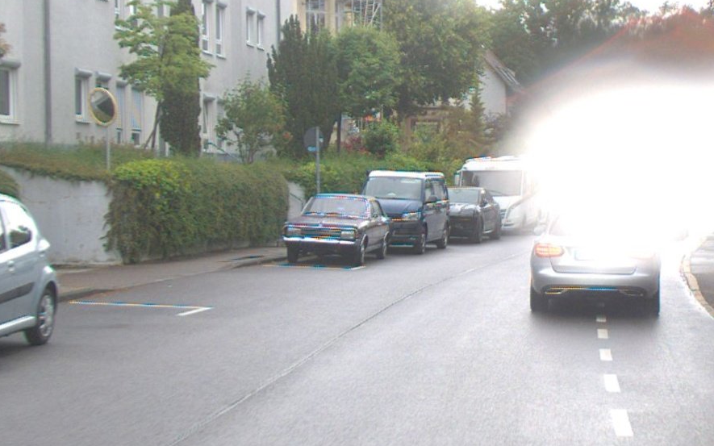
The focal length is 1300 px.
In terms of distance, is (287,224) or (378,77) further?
(378,77)

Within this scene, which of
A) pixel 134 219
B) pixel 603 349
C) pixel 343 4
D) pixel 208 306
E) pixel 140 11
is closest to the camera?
pixel 603 349

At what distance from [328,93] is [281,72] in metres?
1.62

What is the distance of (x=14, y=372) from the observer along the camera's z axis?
1164cm

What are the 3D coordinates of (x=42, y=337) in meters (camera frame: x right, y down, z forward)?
(-3.05, 1.06, 13.23)

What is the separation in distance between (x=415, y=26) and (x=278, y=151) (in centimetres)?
2324

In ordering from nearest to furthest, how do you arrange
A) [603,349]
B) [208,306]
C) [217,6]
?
1. [603,349]
2. [208,306]
3. [217,6]

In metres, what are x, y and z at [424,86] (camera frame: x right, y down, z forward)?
(3.26, -6.28, 63.01)

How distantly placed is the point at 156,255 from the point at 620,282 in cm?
1260

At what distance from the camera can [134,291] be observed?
2013cm

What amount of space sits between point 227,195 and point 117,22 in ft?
18.3

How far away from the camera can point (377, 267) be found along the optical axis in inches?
1100

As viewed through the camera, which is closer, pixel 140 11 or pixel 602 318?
pixel 602 318

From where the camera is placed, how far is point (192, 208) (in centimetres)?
2757

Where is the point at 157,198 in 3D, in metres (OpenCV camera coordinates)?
(-3.86, -0.45, 26.08)

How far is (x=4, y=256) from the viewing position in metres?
12.2

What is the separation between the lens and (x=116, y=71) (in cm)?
3215

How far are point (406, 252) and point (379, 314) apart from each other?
693 inches

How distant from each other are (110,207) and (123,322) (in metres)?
9.49

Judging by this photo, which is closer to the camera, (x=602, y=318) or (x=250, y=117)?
(x=602, y=318)

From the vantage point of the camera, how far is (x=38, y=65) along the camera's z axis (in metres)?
28.6

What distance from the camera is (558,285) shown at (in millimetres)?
16369

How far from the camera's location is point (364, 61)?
4180 cm
